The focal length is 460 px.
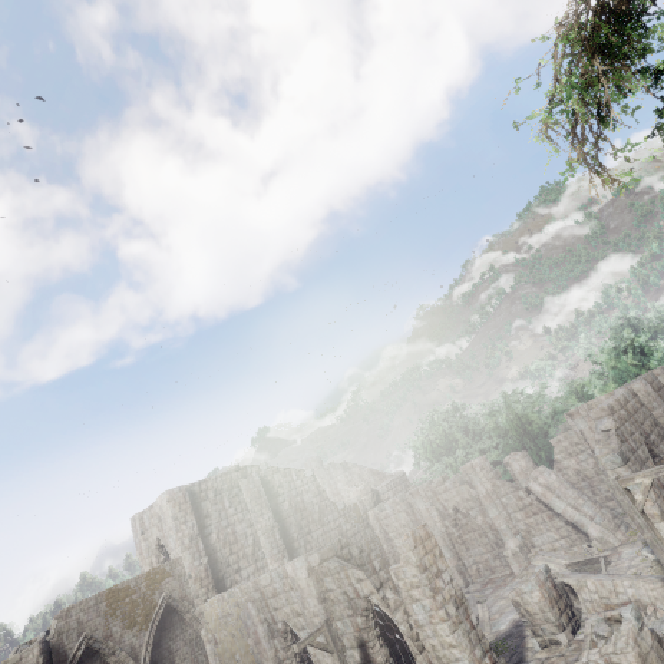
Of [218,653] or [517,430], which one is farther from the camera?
[517,430]

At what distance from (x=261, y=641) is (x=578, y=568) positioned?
48.3 feet

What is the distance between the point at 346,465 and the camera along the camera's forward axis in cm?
4376

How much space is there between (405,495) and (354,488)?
4387 millimetres

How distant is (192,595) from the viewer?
82.6 feet

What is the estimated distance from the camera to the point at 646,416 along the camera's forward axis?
2239cm

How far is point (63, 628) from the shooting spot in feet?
67.4

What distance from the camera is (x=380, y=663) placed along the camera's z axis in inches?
683

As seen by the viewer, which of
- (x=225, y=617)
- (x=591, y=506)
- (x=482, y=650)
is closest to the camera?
(x=482, y=650)

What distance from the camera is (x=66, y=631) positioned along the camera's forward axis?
810 inches

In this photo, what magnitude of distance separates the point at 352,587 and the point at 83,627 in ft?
42.0

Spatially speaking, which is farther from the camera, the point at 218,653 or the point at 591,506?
the point at 591,506

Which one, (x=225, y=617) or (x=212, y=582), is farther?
(x=212, y=582)

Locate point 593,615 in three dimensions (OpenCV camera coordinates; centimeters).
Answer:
(668, 728, 1333)

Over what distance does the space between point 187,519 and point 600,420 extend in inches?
848

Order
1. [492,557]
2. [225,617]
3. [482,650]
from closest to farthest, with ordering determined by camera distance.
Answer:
[482,650] < [225,617] < [492,557]

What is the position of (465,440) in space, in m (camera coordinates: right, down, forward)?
(12.65, 10.31, 47.08)

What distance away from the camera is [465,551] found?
30870 millimetres

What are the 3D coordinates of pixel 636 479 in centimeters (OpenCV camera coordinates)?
(744, 357, 1242)

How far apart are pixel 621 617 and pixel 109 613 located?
20718mm

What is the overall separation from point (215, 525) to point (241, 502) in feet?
7.34

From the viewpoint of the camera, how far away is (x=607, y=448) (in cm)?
1865

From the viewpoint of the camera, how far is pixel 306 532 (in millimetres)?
31608
